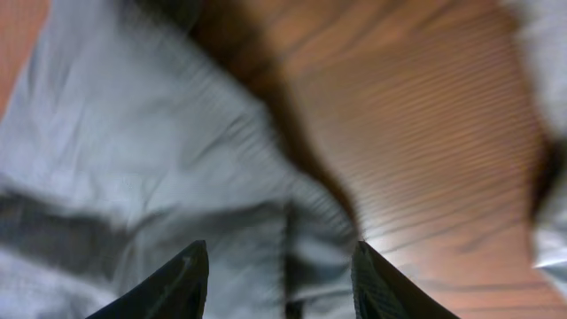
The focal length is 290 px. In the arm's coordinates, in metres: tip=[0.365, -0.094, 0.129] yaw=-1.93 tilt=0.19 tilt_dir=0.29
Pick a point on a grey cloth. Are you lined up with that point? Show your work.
Grey cloth: pixel (146, 167)
Where the gripper would land: (302, 154)
Gap right in the picture ≈ -0.135 m
Gap up in the picture ≈ -0.016 m
Picture right, in the arm's axes = (cos(yaw), sin(yaw)) = (cos(-1.93), sin(-1.93)) = (-0.352, -0.936)
Picture up, in the arm's axes = (-sin(yaw), cos(yaw)) = (0.936, -0.352)
Move = gap right × picture right + gap up × picture up = -0.135 × (-0.352, -0.936) + (-0.016) × (0.936, -0.352) = (0.033, 0.132) m
Goal = tip + move = (0.365, -0.094) + (0.033, 0.132) = (0.398, 0.038) m
Distance to move = √(0.033² + 0.132²) = 0.136 m
Lined up (within 0.02 m)? 0.136 ≥ 0.02, so no
